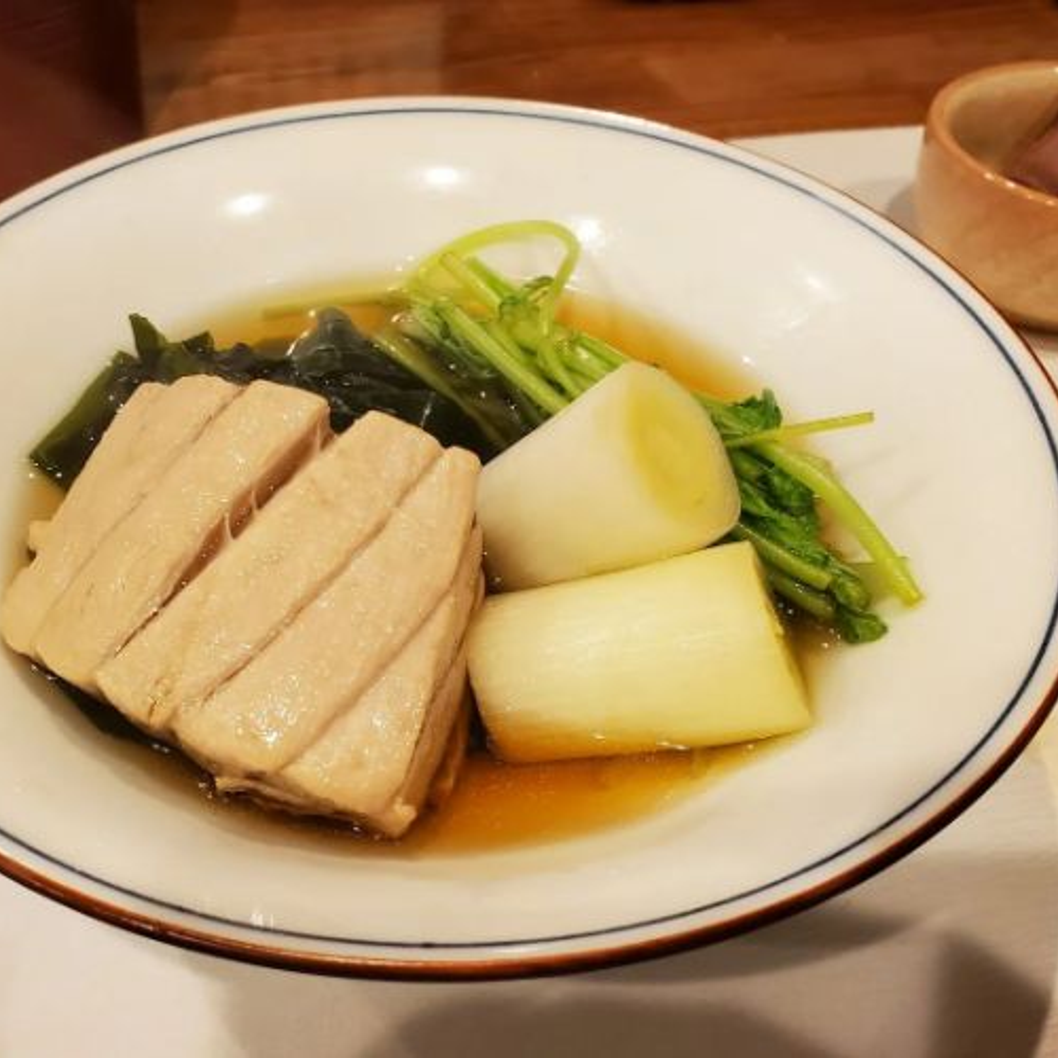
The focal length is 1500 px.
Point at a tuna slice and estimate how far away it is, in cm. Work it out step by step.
Pixel: (267, 570)
Edge pixels: (119, 709), (420, 430)
Apparent size = √((420 - 119)² + (709 - 430)²) = 410 px
Actual size ≈ 6.3 cm
Distance from the camera = focal length · actual size / apparent size = 1500 · 6.3 / 410 = 23.0 cm
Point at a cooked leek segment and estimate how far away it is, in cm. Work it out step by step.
Pixel: (637, 663)
Edge pixels: (472, 680), (786, 646)
Apparent size = √((786 - 472)² + (680 - 646)²) = 316 px
Actual size ≈ 5.1 cm
Distance from the camera = focal length · actual size / apparent size = 1500 · 5.1 / 316 = 24.2 cm
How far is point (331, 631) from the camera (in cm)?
22.4
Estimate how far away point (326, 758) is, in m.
0.214
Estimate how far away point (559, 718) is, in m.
0.243
